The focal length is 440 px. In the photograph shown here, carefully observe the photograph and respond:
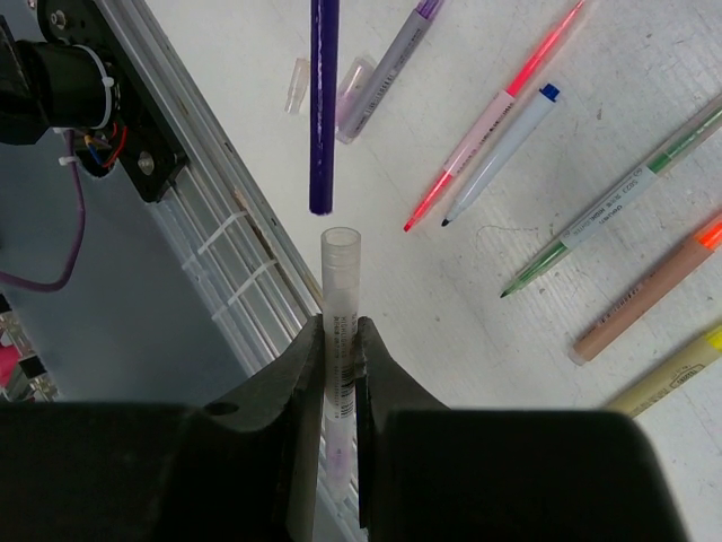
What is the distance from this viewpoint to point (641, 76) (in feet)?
0.620

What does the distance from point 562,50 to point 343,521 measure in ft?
1.253

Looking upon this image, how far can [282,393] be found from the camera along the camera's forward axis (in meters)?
0.084

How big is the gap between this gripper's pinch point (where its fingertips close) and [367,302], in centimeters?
15.4

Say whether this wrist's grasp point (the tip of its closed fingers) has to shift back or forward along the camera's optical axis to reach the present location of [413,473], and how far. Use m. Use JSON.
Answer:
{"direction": "back", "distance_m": 0.113}

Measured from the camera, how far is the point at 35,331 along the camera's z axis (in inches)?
25.28

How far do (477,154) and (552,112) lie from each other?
40 mm

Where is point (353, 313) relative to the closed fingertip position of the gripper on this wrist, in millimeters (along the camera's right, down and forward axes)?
(4, -6, -24)

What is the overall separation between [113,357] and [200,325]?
195 millimetres

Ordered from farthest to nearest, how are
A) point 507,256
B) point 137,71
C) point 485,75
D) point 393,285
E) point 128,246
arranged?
1. point 128,246
2. point 137,71
3. point 393,285
4. point 507,256
5. point 485,75

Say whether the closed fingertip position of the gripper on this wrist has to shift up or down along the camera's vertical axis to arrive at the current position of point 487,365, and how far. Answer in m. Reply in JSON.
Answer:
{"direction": "down", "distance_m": 0.037}

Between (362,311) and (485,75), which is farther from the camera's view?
(362,311)

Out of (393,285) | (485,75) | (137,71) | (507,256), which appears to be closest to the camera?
(485,75)

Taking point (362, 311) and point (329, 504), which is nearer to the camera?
point (362, 311)

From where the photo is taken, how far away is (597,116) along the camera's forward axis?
0.202 metres

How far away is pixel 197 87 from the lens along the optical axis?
13.11 inches

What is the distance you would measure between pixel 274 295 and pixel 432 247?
14.6 cm

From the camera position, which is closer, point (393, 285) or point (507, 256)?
point (507, 256)

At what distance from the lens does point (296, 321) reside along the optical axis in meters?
0.348

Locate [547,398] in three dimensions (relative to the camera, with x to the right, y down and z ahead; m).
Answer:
(0.107, 0.069, 0.253)

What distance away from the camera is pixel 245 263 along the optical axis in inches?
14.22

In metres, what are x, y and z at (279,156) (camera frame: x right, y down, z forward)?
(-0.057, -0.084, 0.307)

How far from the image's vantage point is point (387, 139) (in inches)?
10.26

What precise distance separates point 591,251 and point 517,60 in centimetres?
10.0

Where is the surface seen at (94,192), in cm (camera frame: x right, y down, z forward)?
(-27.5, -8.7, 45.0)

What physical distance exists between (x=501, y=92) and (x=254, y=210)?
0.657 ft

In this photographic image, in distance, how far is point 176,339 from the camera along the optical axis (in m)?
0.444
